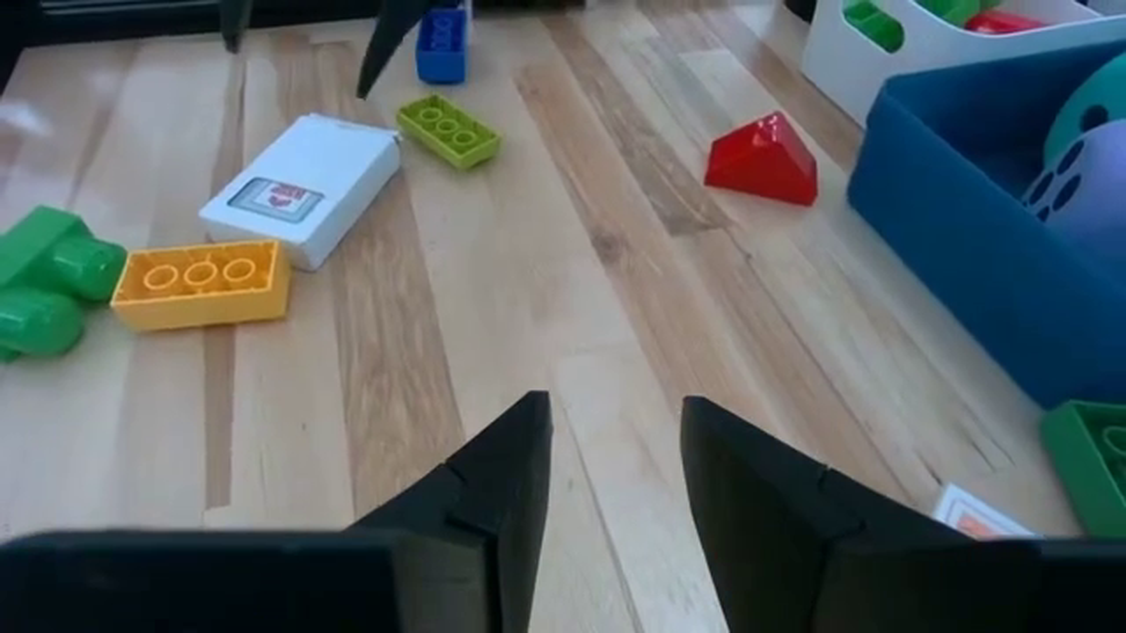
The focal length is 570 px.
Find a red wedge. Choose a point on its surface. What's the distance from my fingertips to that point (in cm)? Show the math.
Where the fingertips would meet: at (618, 416), depth ~ 10.9 cm
Red wedge: at (762, 157), depth ~ 32.2 cm
Ahead = object depth - fingertip depth = 32.2 - 10.9 = 21.3 cm
Right of the fingertips ~ 10.2 cm
Down from the fingertips ~ -11.0 cm
Distance = sqrt(ahead**2 + right**2 + down**2) = sqrt(21.3**2 + 10.2**2 + (-11.0)**2) = 26.1 cm
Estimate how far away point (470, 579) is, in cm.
5.1
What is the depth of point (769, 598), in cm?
7.0
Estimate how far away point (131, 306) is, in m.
0.241
